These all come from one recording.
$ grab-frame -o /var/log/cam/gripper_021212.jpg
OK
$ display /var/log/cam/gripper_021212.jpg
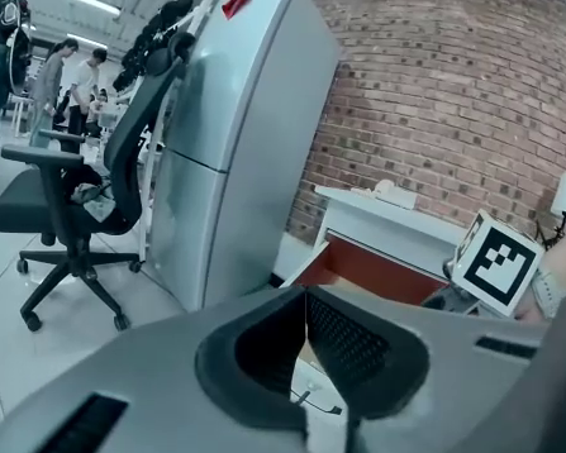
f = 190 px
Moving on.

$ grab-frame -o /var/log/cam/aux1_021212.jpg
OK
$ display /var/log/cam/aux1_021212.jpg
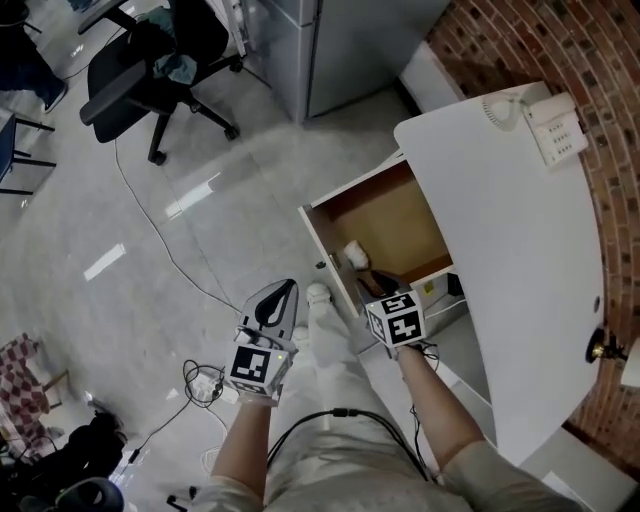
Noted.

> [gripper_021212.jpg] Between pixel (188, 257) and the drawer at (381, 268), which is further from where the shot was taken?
Pixel (188, 257)
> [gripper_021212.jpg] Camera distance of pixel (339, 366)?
8.5 centimeters
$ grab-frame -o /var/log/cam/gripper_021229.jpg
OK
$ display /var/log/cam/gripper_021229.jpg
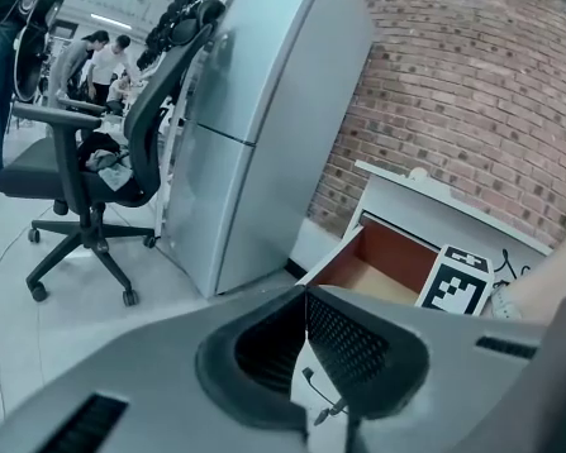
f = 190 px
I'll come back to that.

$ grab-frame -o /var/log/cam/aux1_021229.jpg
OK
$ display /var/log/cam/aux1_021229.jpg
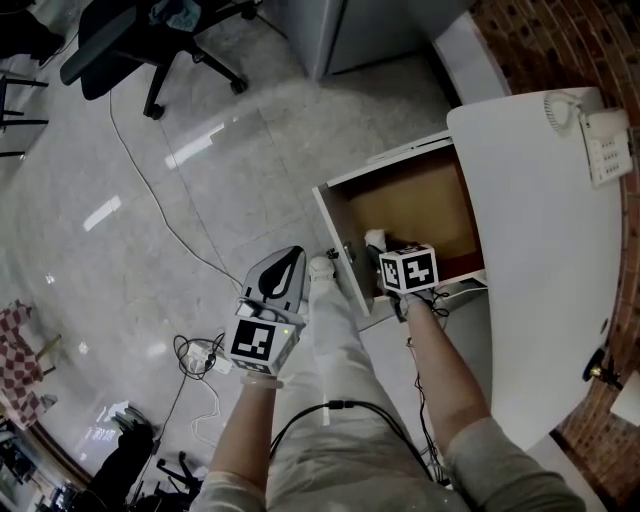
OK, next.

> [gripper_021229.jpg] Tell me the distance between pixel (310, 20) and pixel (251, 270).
102.9 centimeters
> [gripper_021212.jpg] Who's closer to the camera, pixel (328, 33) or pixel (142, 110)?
Pixel (142, 110)
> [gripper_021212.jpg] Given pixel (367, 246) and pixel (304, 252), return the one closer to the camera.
Pixel (367, 246)
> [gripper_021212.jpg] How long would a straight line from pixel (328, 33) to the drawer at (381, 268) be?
104.3 centimeters
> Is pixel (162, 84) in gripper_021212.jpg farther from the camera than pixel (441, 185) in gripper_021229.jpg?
No
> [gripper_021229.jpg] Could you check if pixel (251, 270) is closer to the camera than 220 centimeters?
Yes
